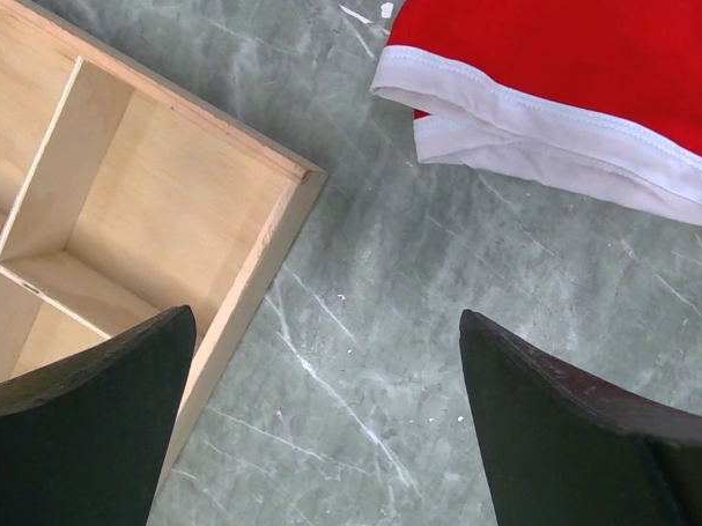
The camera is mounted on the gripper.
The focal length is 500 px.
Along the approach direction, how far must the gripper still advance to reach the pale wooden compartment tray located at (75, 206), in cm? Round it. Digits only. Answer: 11
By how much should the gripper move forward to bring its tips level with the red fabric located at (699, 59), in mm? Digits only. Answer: 123
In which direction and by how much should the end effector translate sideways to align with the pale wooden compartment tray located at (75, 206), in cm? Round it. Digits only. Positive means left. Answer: 14
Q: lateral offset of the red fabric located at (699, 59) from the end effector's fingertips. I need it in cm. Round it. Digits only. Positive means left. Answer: -16
